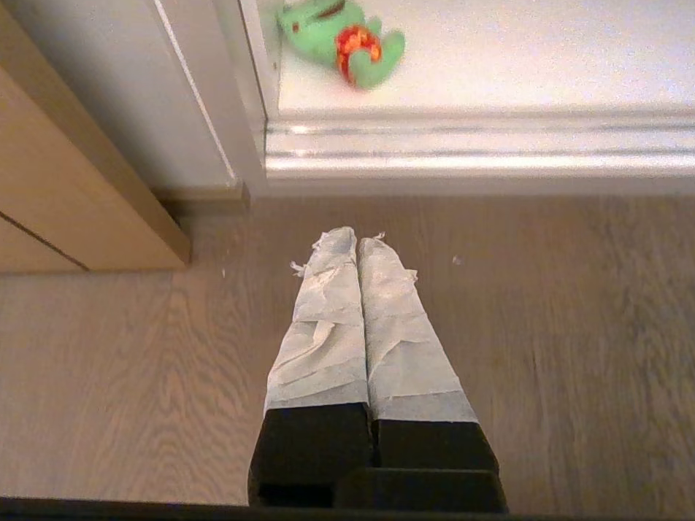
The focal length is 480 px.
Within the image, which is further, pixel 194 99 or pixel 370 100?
pixel 370 100

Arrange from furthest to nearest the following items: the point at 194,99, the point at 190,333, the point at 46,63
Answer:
the point at 190,333
the point at 194,99
the point at 46,63

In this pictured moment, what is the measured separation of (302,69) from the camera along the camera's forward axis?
2.398ft

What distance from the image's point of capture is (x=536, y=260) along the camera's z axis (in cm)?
72.1

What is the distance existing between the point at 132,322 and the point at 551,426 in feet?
1.944

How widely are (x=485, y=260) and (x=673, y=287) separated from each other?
26.4 centimetres

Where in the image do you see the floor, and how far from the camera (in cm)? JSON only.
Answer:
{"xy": [569, 325], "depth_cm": 69.0}

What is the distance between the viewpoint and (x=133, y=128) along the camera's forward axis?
0.538 metres

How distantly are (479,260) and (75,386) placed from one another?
1.983 ft

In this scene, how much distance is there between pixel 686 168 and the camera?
0.713m

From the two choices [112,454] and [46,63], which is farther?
[112,454]

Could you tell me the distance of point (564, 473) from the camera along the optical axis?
0.625m

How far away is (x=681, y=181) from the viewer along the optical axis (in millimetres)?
737

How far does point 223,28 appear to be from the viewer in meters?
0.449

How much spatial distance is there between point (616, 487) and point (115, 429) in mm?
654

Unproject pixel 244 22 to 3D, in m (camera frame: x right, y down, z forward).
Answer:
(-0.121, -0.279, 0.550)

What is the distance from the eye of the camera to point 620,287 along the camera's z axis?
0.712 m

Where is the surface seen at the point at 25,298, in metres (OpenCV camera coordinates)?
(-0.482, 0.056, 0.667)
